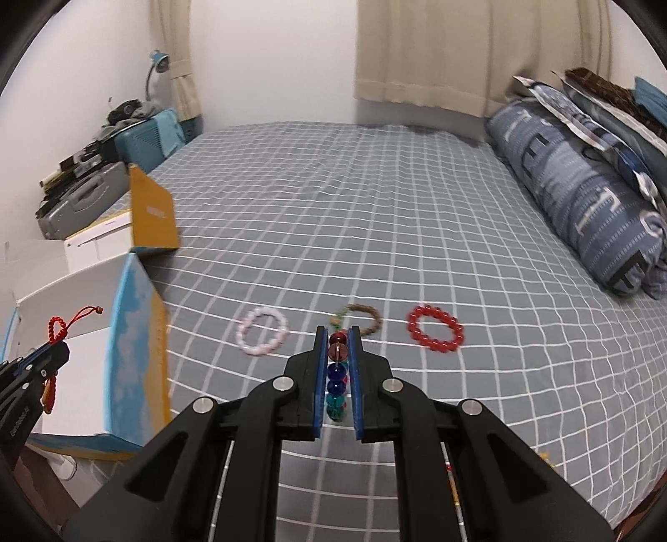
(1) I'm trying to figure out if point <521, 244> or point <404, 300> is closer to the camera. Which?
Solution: Point <404, 300>.
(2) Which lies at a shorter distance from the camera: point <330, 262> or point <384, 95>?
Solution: Point <330, 262>.
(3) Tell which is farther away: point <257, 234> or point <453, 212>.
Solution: Point <453, 212>.
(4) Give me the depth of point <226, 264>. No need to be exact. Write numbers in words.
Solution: Forty-one centimetres.
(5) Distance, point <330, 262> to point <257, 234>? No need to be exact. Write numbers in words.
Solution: Seventeen centimetres.
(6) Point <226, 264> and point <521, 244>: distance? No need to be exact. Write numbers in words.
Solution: Sixty-one centimetres.
